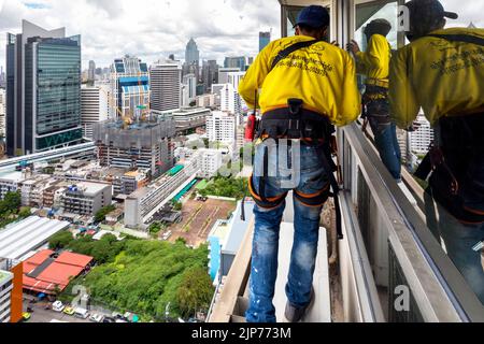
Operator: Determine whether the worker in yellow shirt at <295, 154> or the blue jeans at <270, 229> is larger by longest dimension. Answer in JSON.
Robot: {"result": "worker in yellow shirt"}
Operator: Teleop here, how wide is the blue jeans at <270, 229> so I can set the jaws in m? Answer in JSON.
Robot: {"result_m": 0.3}
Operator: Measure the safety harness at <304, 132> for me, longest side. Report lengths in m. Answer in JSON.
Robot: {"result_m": 1.0}
